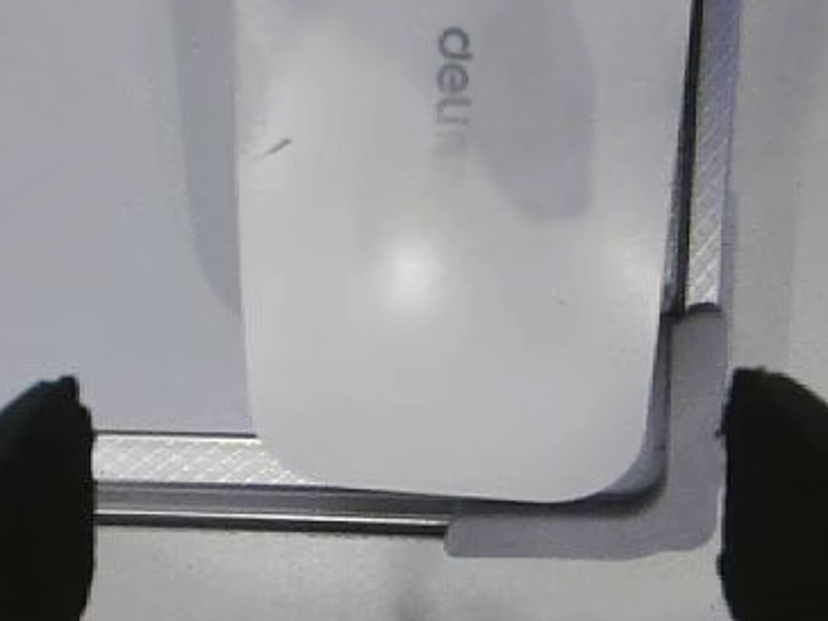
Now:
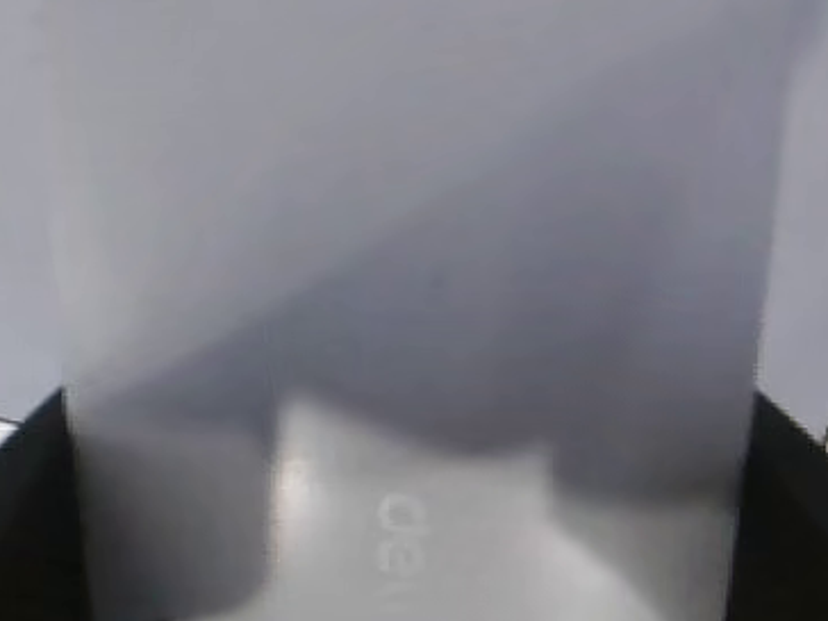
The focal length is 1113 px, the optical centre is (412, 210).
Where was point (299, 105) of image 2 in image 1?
out of view
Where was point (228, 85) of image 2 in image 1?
out of view
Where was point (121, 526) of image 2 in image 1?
moved
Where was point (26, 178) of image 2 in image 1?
out of view
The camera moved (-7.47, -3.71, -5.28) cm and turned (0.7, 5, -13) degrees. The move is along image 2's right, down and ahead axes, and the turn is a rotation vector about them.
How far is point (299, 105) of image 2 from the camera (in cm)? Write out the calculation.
Match in image 1: out of view, so can't triangulate
Depth by eye ≈ 8.9 cm
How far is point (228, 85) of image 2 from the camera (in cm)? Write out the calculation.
Match in image 1: out of view, so can't triangulate
Depth by eye ≈ 8.9 cm
